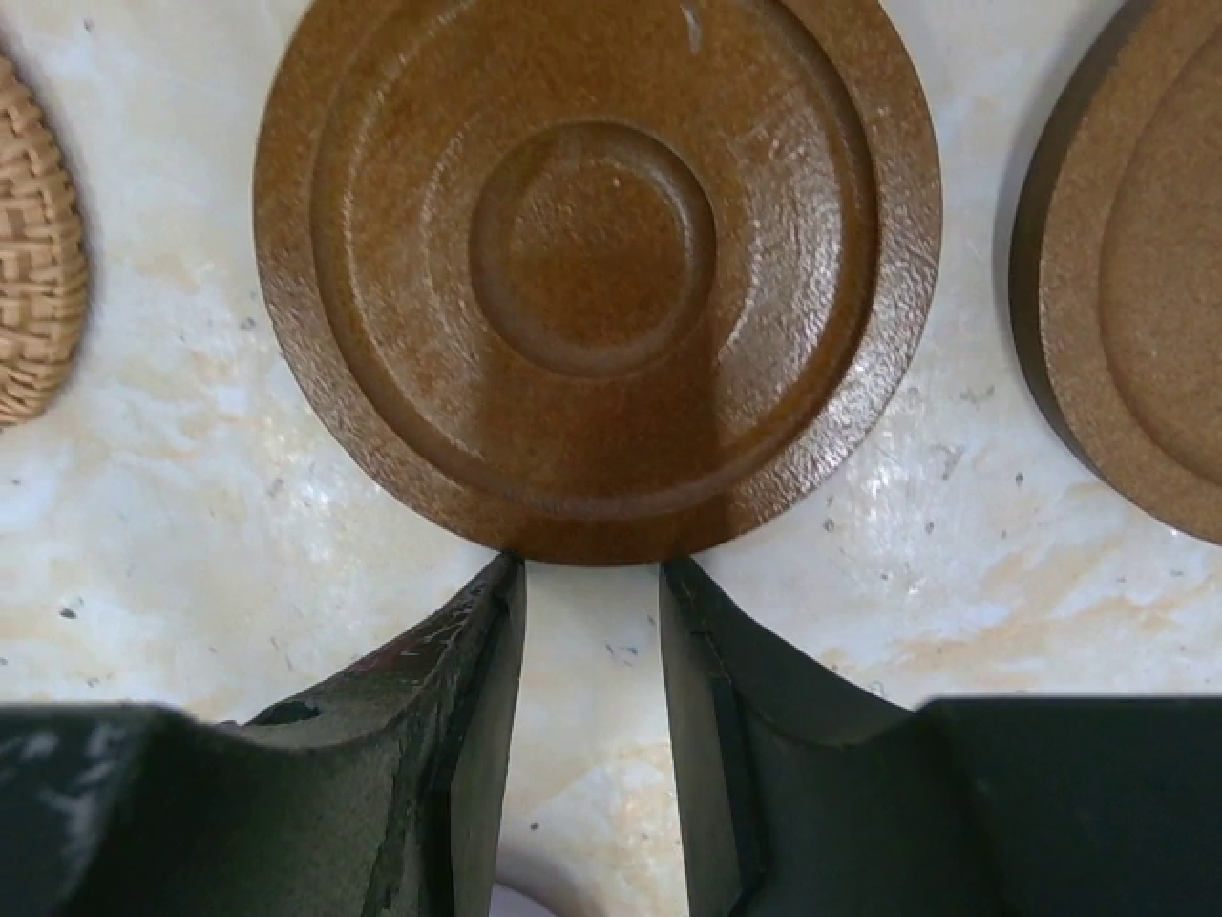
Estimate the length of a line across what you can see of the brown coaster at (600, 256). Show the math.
Physical size ≈ 10.8 cm
Edge pixels: (264, 281), (932, 281)
Size in the image = 932 - 264 = 668 px
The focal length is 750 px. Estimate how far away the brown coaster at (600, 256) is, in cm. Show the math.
Distance = focal length * physical size / size in the image = 750 * 10.8 / 668 = 12.1 cm
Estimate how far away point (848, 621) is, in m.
0.152
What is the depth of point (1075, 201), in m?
0.111
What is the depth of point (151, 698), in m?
0.173
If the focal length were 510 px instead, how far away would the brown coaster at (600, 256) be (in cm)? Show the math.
Distance = focal length * physical size / size in the image = 510 * 10.8 / 668 = 8.2 cm
